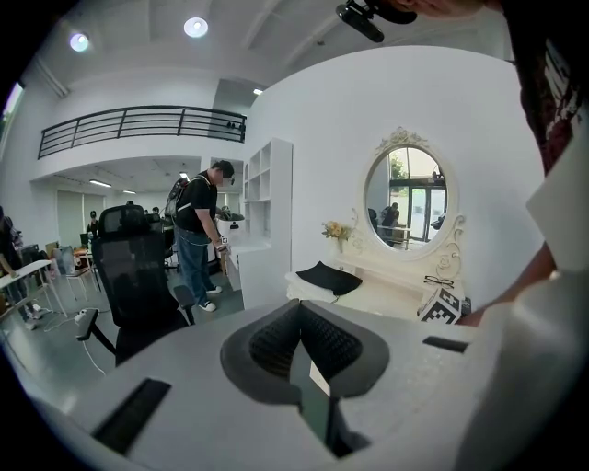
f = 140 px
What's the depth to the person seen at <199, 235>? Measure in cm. 128.1 centimetres from the camera.
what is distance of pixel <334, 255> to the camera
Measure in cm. The camera is 96.2 centimetres from pixel <334, 255>.
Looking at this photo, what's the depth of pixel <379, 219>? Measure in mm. About 740 millimetres from the camera.
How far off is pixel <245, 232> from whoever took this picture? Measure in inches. About 84.8 inches from the camera.
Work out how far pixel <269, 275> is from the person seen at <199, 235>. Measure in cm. It's about 84.8 centimetres.
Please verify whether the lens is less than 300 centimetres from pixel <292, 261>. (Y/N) Y
